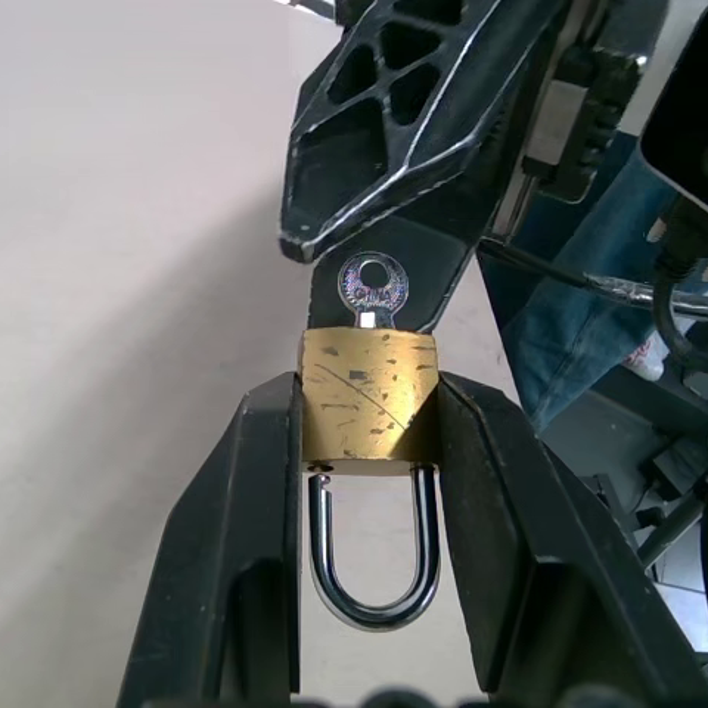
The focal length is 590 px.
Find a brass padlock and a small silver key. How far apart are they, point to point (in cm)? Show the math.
Brass padlock: pixel (368, 379), depth ≈ 9.2 cm
Small silver key: pixel (375, 306), depth ≈ 10.2 cm
Offset in the image plane ≈ 1.3 cm
Depth offset = 10.2 − 9.2 = 1.0 cm
Distance = √(offset in the image plane² + depth offset²) = √(1.3² + 1.0²) = 1.6 cm
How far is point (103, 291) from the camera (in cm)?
24.1
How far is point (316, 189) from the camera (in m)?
0.09
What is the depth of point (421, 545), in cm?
9.0
